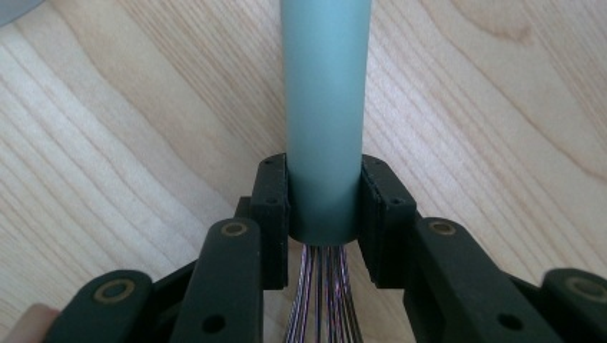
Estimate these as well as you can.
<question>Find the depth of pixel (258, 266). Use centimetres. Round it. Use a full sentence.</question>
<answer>From where the picture was taken, pixel (258, 266) is about 6 centimetres away.</answer>
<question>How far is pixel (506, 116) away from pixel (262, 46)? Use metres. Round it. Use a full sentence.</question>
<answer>Measured in 3D, the distance from pixel (506, 116) to pixel (262, 46) is 0.09 metres.</answer>
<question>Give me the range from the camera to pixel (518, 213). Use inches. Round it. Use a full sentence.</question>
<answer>Seen from the camera, pixel (518, 213) lies at a depth of 4 inches.</answer>
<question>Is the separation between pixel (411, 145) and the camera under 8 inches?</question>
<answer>yes</answer>
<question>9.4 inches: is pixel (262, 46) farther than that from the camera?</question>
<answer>no</answer>
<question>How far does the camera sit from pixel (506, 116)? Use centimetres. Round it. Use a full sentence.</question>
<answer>From where the picture was taken, pixel (506, 116) is about 11 centimetres away.</answer>
